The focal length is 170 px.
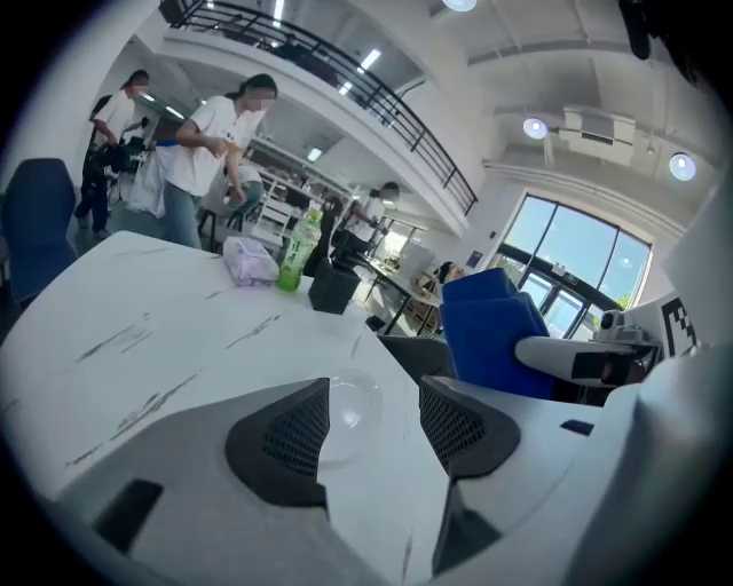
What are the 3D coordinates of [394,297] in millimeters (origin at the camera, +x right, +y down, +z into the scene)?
(488, 99, 3817)

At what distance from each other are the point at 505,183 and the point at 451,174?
6.114 ft

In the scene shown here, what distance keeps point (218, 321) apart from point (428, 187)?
4.162 m

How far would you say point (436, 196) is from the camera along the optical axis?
352.8 cm

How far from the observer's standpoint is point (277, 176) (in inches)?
87.72

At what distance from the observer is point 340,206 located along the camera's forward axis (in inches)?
56.29

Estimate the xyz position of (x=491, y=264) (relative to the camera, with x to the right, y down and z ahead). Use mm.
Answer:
(3100, -720, 3975)

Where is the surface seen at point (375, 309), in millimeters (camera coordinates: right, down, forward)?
(41, 279, 2811)

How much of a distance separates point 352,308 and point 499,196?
5.693m

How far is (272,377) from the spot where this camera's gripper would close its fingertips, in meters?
0.195

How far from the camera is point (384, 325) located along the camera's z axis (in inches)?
64.98

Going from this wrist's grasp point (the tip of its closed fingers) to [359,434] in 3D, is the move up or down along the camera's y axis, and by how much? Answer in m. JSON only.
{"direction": "down", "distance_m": 0.146}

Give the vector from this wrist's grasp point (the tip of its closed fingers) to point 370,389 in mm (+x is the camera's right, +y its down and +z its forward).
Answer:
(-12, 122, 179)

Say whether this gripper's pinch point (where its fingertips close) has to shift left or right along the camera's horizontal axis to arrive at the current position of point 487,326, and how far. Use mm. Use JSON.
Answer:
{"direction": "right", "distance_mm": 84}

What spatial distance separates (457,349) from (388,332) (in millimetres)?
1410

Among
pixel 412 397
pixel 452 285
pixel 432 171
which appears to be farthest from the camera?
pixel 432 171

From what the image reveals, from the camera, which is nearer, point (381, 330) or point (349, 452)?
point (349, 452)

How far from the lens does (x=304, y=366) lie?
0.854 ft

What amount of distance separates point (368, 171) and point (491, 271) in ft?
14.434

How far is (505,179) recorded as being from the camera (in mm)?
3739

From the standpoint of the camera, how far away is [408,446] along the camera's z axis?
0.213 metres

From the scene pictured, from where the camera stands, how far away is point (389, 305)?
334.0 cm

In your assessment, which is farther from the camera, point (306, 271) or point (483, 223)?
point (483, 223)

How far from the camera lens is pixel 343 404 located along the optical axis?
0.767ft

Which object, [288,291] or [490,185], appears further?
[490,185]

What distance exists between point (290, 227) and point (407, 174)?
2.584 meters

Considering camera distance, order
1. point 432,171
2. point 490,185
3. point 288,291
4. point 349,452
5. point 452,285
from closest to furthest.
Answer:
point 452,285
point 349,452
point 288,291
point 432,171
point 490,185
